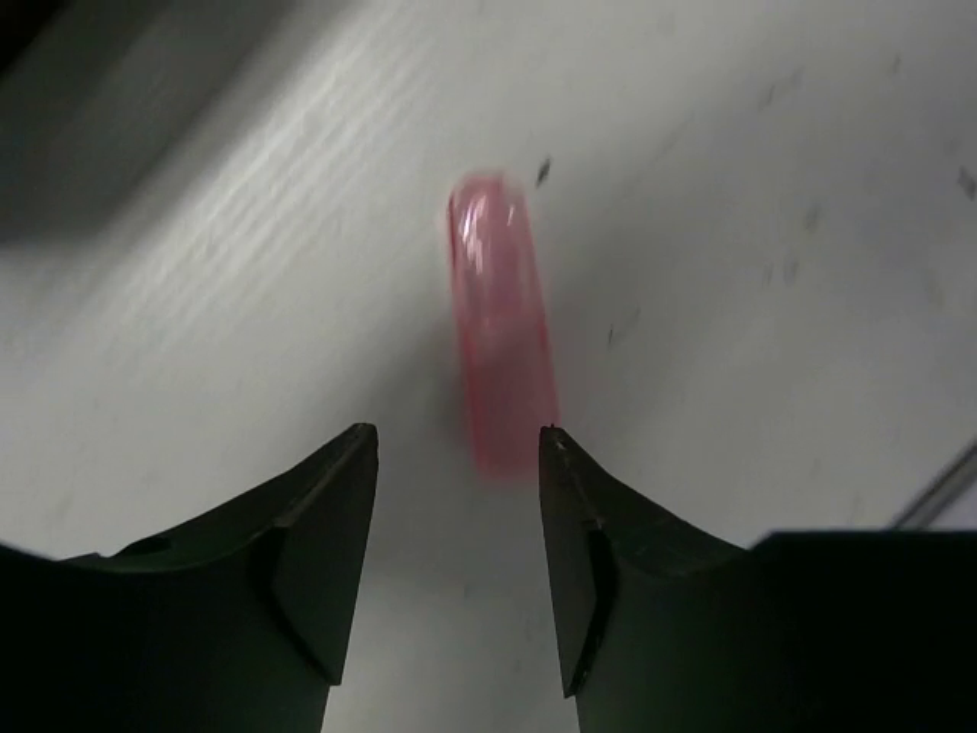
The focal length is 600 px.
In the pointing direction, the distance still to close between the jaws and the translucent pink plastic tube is 3.5 cm.
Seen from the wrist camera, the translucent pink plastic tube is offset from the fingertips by 1.3 cm to the right.
